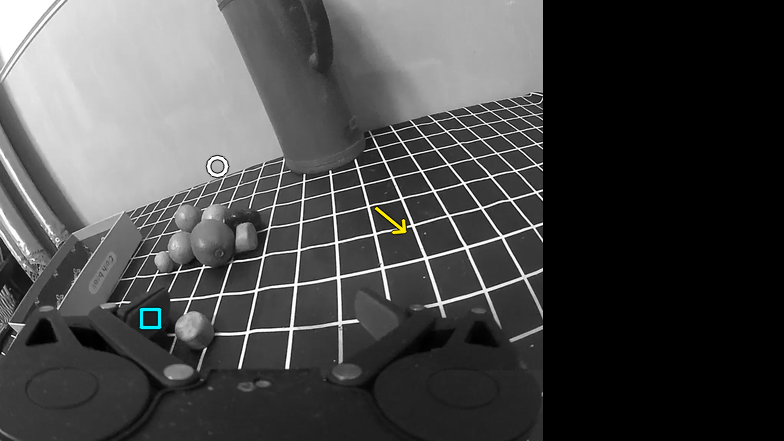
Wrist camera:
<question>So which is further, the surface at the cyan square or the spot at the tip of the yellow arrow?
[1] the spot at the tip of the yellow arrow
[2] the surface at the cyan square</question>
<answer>[1] the spot at the tip of the yellow arrow</answer>
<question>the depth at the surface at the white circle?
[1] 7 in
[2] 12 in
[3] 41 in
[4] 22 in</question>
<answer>[4] 22 in</answer>
